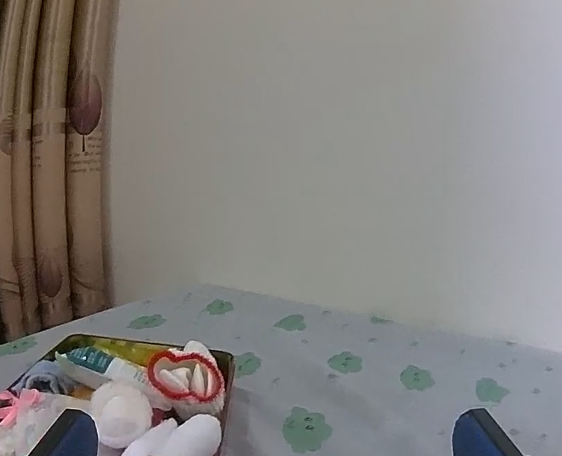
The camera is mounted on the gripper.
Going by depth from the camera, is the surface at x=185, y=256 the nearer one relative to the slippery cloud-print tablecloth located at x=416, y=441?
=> No
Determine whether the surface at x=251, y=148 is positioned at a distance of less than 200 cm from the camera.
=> Yes
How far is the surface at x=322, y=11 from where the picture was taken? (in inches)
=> Around 25.0 in
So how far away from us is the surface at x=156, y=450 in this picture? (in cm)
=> Around 21.9 cm
